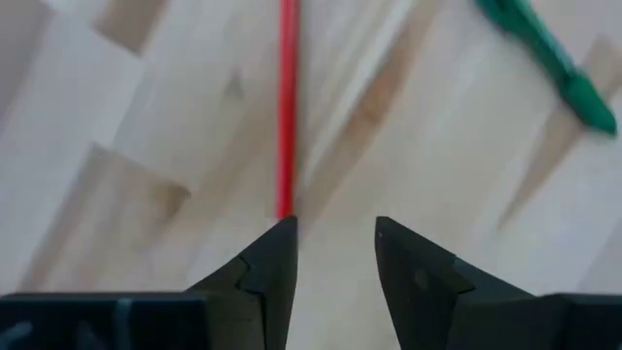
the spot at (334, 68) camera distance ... 14.1cm
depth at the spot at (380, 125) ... 14.9cm
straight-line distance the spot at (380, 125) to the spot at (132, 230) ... 12.2cm
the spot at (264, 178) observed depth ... 14.4cm
